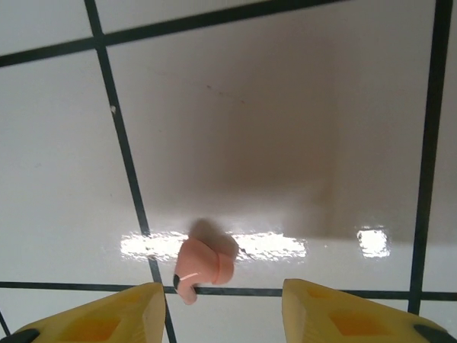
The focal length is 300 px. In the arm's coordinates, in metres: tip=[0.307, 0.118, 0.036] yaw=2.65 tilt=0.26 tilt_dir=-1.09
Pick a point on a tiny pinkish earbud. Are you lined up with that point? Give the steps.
Tiny pinkish earbud: at (199, 264)
Going straight down, the gripper lands at: (233, 260)
Error right in the picture ≈ -0.012 m
Error up in the picture ≈ 0.001 m
Picture right, in the arm's axes = (cos(yaw), sin(yaw)) = (cos(2.65), sin(2.65)) = (-0.882, 0.472)
Picture up, in the arm's axes = (-sin(yaw), cos(yaw)) = (-0.472, -0.882)
Move = error right * picture right + error up * picture up = -0.012 * (-0.882, 0.472) + 0.001 * (-0.472, -0.882) = (0.010, -0.007) m
Goal = tip + move = (0.307, 0.118) + (0.010, -0.007) = (0.317, 0.111) m
Distance to move = sqrt(0.010^2 + (-0.007)^2) = 0.012 m
Lined up (within 0.02 m)? 0.012 < 0.02, so yes
